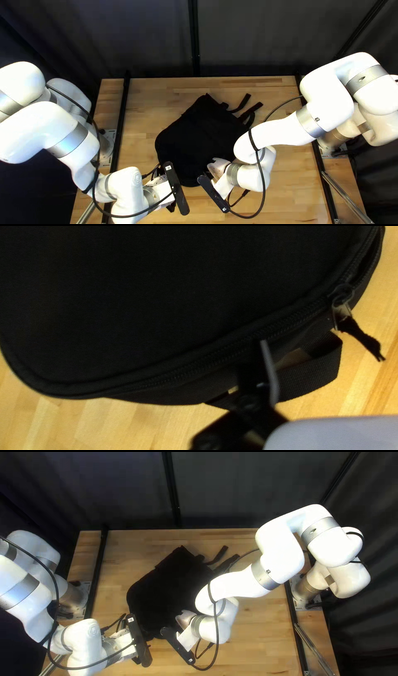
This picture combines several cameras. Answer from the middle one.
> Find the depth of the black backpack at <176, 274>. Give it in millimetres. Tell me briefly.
Along the camera's viewing axis, the black backpack at <176, 274> is 156 millimetres out.
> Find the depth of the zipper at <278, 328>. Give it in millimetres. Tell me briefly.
Along the camera's viewing axis, the zipper at <278, 328> is 140 millimetres out.
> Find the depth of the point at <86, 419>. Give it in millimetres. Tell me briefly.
Along the camera's viewing axis, the point at <86, 419> is 322 millimetres out.
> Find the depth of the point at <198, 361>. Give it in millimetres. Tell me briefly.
Along the camera's viewing axis, the point at <198, 361> is 145 millimetres out.
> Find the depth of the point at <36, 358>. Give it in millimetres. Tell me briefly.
Along the camera's viewing axis, the point at <36, 358> is 171 millimetres out.
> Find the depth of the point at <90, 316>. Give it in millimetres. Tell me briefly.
Along the camera's viewing axis, the point at <90, 316> is 166 millimetres out.
